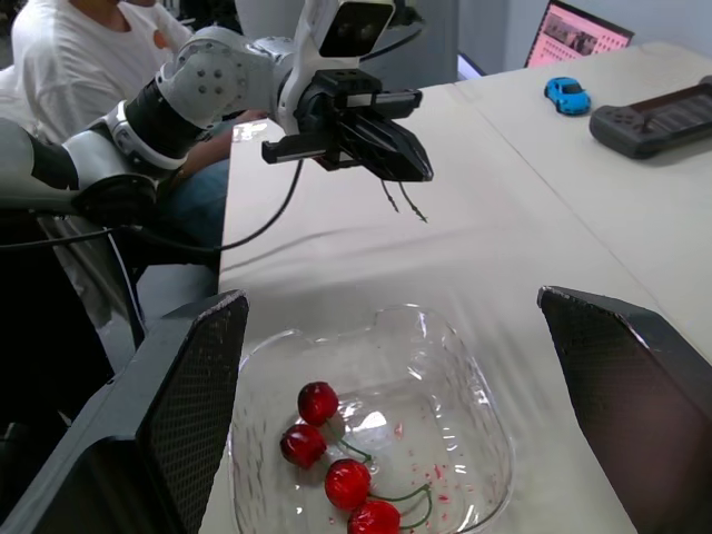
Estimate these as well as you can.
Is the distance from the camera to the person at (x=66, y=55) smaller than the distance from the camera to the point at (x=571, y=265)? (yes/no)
No
